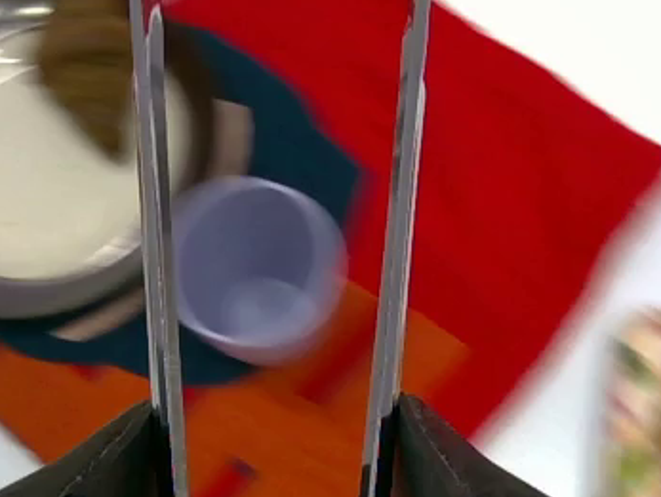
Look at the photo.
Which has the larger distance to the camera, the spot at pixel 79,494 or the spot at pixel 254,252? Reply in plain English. Of the spot at pixel 79,494 and the spot at pixel 254,252, the camera is farther from the spot at pixel 254,252.
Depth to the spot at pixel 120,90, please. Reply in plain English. The camera's distance to the spot at pixel 120,90 comes out to 17.4 in.
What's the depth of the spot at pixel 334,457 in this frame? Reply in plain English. The camera sees the spot at pixel 334,457 at a depth of 15.5 in.
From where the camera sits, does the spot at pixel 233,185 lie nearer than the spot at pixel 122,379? Yes
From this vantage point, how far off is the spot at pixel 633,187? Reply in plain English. The distance between the lens and the spot at pixel 633,187 is 17.2 in.
